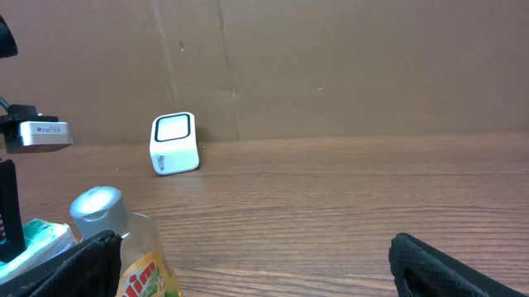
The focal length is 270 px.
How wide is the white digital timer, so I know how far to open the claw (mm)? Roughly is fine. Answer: 87
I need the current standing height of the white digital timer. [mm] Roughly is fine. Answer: 87
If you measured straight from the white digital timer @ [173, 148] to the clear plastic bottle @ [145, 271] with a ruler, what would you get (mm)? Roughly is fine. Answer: 334
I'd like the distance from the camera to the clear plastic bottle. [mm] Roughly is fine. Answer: 206
